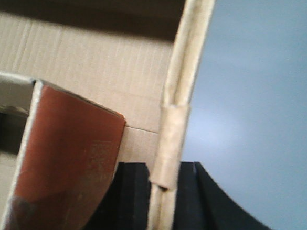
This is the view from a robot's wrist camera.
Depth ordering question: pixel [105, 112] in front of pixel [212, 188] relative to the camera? no
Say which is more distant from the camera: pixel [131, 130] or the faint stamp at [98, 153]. The more distant is pixel [131, 130].
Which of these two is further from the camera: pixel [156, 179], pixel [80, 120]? Pixel [80, 120] is more distant.
